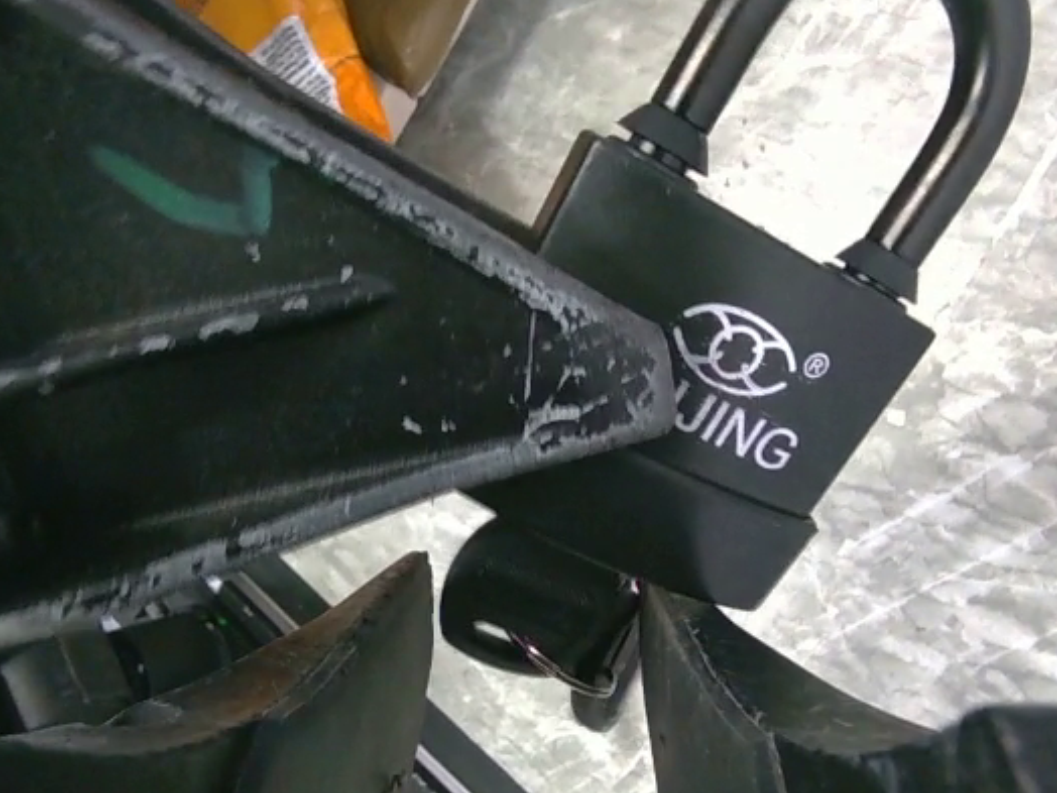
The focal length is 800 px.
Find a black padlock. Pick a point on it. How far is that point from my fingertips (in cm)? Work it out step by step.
Where the fingertips would meet: at (533, 570), depth ≈ 14.9 cm
Black padlock: at (795, 350), depth ≈ 9.8 cm
Ahead = object depth − fingertip depth = 9.8 − 14.9 = -5.1 cm
Right of the fingertips ≈ 3.4 cm
Down from the fingertips ≈ -3.3 cm
Distance = √(ahead² + right² + down²) = √((-5.1)² + 3.4² + (-3.3)²) = 7.0 cm
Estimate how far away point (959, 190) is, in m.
0.10
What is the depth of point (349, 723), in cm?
7.7
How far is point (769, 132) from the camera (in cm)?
33.8
